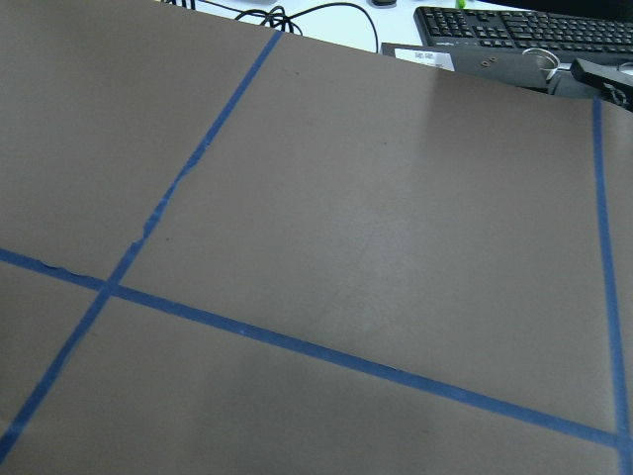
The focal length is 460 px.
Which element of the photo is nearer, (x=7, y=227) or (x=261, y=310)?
(x=261, y=310)

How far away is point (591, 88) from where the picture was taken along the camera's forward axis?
68.2 centimetres

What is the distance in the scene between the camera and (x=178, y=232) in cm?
39.8

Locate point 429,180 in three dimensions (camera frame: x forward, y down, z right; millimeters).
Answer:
(461, -56, 113)

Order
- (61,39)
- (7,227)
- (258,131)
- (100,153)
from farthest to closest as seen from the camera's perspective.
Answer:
(61,39), (258,131), (100,153), (7,227)

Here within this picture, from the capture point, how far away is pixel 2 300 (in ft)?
1.141

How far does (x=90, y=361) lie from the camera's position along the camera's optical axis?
327mm

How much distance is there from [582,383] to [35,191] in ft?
1.593

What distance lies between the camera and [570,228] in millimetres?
441

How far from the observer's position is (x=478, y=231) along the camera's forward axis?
0.429m

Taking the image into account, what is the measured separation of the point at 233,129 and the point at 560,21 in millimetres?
699

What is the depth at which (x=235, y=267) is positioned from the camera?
1.256 feet

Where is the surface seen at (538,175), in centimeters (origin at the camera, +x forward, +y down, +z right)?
(48.1, -6.3, 23.2)

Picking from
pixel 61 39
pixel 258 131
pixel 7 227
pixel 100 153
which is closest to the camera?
pixel 7 227

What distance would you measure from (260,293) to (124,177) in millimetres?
178

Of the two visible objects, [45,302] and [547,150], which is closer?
[45,302]

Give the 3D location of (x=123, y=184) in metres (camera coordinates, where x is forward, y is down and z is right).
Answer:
(0.423, -0.048, -0.180)

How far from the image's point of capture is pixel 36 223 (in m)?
0.391

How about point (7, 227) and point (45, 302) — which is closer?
point (45, 302)

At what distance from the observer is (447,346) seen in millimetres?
358

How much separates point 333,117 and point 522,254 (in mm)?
241

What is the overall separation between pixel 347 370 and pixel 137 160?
280 mm

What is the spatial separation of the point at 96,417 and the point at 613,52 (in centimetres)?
91.9
